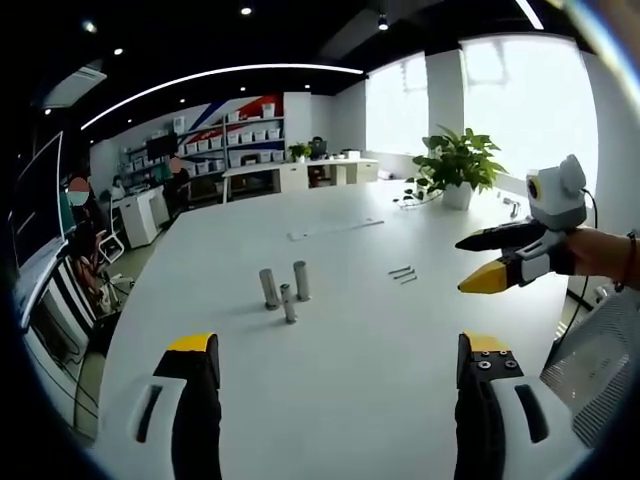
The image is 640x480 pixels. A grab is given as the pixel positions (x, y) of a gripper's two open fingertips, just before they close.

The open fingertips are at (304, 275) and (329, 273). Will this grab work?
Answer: No

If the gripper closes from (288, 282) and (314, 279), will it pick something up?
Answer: Yes

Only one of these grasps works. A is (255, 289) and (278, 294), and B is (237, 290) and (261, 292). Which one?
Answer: A

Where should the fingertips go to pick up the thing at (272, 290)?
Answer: [[256, 288], [282, 289]]

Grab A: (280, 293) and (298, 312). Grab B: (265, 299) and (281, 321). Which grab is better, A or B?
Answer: A

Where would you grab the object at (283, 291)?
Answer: [[280, 314], [294, 293]]

